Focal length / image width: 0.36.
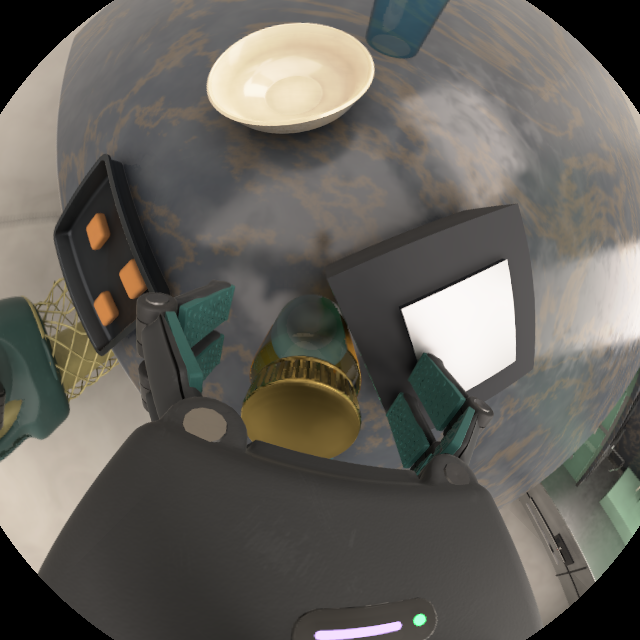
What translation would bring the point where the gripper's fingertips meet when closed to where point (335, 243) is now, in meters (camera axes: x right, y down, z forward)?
(0.013, -0.084, 0.050)

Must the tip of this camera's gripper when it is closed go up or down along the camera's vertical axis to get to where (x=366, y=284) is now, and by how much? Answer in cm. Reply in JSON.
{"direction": "up", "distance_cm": 4.1}

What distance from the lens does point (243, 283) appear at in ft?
0.617

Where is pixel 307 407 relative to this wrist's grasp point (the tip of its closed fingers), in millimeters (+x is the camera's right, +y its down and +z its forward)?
(-4, 11, -44)

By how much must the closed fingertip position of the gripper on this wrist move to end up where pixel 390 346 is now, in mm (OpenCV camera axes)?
(42, -7, 2)

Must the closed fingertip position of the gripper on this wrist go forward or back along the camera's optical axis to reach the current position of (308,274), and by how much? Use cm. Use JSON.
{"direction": "forward", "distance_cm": 5.8}

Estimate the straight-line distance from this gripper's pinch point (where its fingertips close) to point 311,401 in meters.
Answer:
0.046

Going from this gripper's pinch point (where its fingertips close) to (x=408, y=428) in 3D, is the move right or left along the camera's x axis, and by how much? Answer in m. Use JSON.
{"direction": "right", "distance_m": 0.049}

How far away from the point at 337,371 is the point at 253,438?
4.9 cm

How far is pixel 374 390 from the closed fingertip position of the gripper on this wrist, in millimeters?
122

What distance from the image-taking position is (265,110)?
0.424 ft

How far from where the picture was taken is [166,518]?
1.5 centimetres

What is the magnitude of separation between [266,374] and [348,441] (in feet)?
0.151

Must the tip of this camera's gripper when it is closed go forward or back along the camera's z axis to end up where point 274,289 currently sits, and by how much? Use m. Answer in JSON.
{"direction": "forward", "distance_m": 0.063}

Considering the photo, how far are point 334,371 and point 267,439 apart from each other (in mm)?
43

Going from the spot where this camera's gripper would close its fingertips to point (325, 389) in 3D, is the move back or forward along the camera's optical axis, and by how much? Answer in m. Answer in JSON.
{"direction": "back", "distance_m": 0.047}

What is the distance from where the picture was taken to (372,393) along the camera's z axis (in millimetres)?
224

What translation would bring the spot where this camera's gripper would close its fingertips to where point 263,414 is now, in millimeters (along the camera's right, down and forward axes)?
(-22, 15, -42)

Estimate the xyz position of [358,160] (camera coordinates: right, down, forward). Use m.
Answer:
(0.031, -0.130, 0.154)

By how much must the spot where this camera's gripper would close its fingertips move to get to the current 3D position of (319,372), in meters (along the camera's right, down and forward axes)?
(0.000, -0.003, -0.042)
